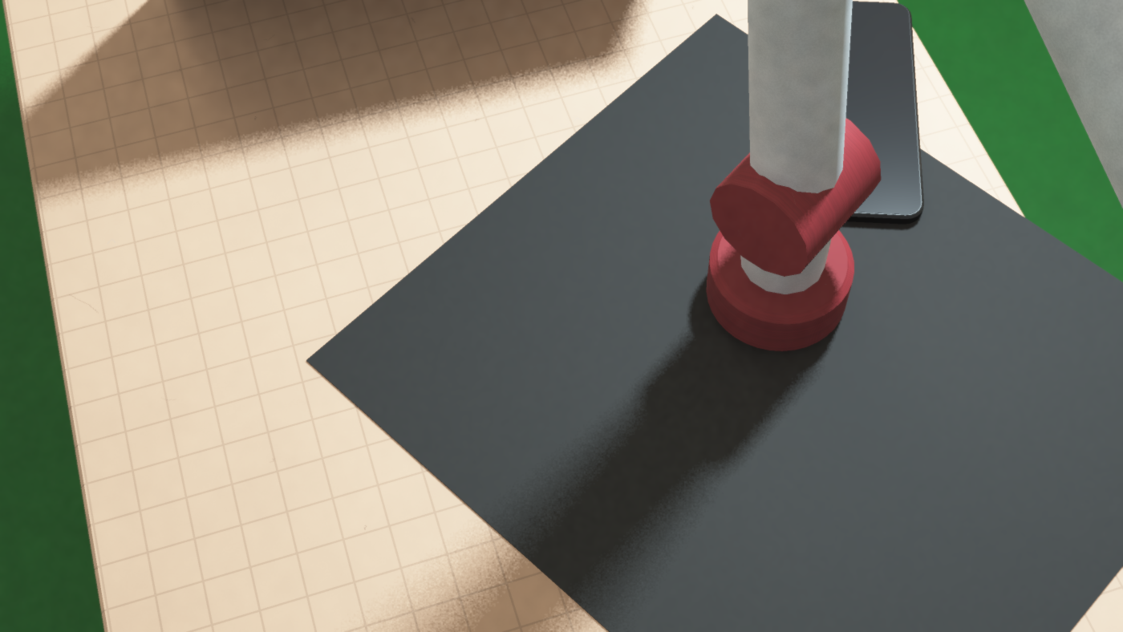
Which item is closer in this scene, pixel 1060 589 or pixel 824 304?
pixel 1060 589

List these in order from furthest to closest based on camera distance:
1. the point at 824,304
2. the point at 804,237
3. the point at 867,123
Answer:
the point at 867,123
the point at 824,304
the point at 804,237

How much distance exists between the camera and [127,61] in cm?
90.4

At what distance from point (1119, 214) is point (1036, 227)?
1.128m

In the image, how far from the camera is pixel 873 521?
2.415 ft

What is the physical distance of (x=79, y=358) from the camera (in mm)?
795

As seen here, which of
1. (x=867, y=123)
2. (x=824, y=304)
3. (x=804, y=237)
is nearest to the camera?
(x=804, y=237)

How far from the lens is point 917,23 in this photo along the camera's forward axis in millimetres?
2036

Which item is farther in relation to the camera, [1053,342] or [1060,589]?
[1053,342]

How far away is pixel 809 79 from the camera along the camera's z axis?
0.635 metres

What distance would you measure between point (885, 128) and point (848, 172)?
161mm

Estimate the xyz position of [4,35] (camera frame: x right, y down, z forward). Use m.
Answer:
(-0.767, -0.386, 2.058)

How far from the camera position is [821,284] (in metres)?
0.768

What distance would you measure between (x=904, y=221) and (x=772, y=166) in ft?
0.552

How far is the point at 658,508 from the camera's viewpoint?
74.2cm

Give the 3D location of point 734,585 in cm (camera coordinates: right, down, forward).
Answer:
(8.3, 13.0, 72.0)

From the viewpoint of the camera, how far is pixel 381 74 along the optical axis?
894 mm

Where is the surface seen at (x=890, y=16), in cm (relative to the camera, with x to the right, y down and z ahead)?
(19.8, -18.0, 89.8)

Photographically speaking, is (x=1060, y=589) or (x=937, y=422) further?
(x=937, y=422)

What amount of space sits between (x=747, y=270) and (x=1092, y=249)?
1209 mm

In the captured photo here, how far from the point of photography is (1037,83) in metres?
1.978

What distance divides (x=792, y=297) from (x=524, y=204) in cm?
16.7
